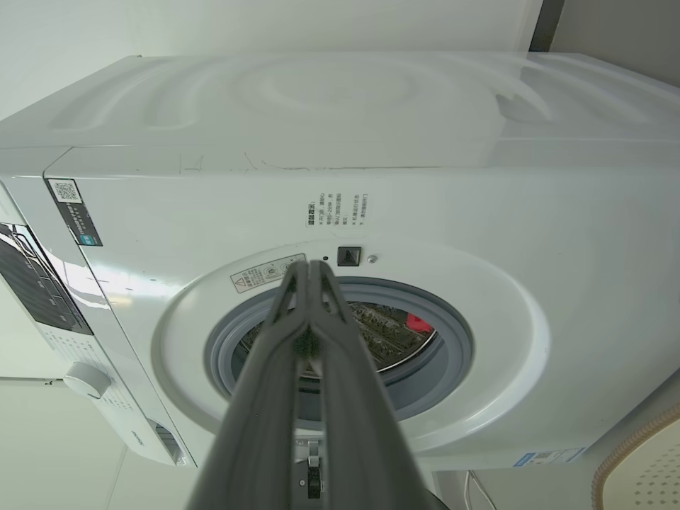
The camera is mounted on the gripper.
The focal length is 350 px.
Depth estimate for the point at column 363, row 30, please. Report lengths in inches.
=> ~28.3 inches.
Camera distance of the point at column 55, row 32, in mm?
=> ~630 millimetres.
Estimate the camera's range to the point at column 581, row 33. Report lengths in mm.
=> ~686 millimetres.
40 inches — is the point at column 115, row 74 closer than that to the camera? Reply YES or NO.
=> YES.
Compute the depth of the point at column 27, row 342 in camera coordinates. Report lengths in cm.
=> ~120.7 centimetres.
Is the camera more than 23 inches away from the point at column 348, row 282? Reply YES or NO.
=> NO.
